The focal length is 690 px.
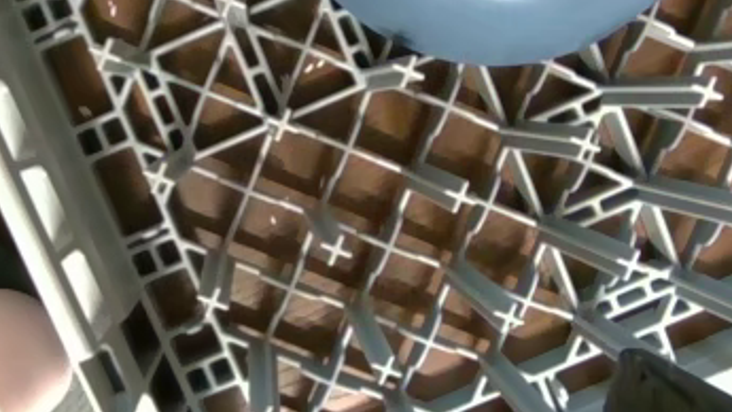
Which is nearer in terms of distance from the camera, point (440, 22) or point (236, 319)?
point (440, 22)

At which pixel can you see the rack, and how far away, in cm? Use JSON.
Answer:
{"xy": [436, 268], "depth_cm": 37.7}

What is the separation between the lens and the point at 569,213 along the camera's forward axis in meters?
0.375

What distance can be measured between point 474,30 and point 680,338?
229 mm

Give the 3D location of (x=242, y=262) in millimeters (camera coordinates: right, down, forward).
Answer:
(-65, 29, 358)

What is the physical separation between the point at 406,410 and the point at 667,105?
191mm

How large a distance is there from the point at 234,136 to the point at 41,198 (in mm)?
106

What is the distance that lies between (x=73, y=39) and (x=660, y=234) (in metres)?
0.317

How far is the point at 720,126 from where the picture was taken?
0.385 meters

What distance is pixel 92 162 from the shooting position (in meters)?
0.328

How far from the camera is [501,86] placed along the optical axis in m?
0.363

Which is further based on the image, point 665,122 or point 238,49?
point 665,122

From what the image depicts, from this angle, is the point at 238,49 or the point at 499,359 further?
the point at 499,359

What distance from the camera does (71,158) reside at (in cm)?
30.9

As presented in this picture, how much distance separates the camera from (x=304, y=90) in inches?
13.65

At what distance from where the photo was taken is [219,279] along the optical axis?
33.9 cm

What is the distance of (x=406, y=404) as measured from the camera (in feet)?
1.180

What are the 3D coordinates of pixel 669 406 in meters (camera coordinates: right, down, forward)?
(0.036, 0.024, 0.091)
